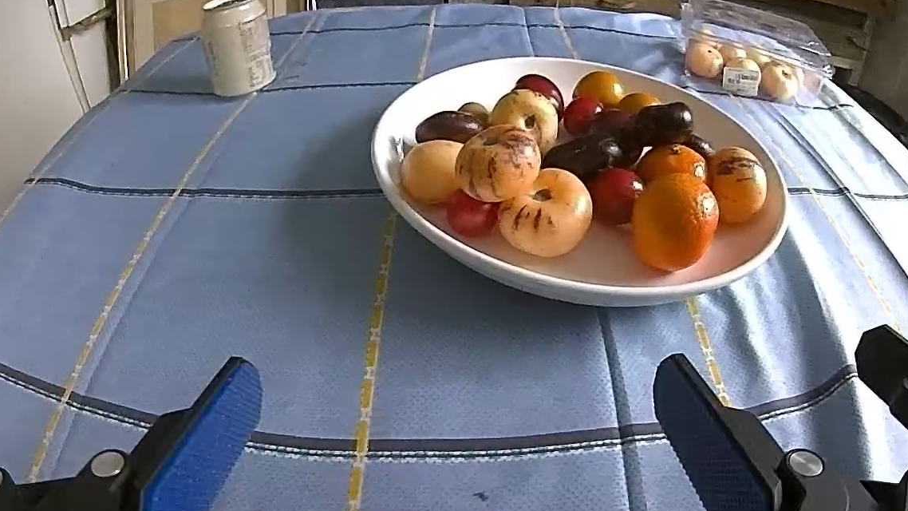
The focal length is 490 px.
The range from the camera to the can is 0.373 m.
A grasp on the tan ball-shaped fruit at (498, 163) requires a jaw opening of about 0.040 m.
